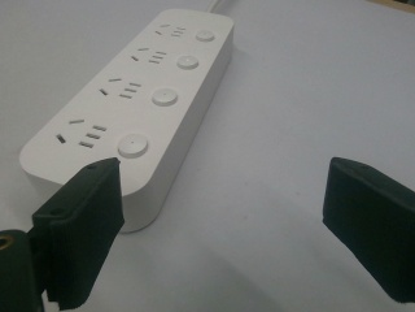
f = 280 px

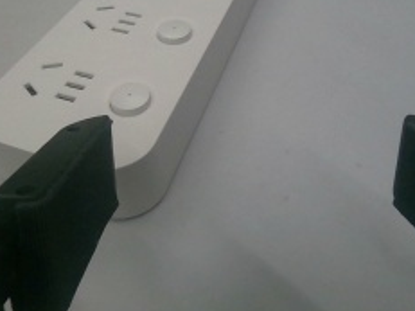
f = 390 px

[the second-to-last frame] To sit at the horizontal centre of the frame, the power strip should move right.
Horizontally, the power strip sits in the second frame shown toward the left.
